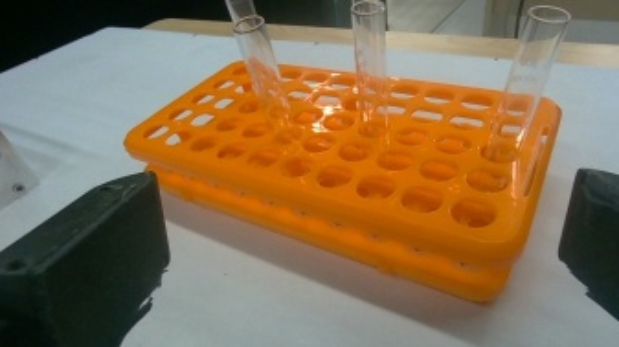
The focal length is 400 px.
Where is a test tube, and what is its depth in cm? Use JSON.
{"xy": [550, 17], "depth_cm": 15.3}
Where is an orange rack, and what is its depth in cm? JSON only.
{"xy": [401, 201], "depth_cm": 17.9}
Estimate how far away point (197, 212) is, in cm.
26.6
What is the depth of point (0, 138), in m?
0.286
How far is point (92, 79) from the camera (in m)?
0.476
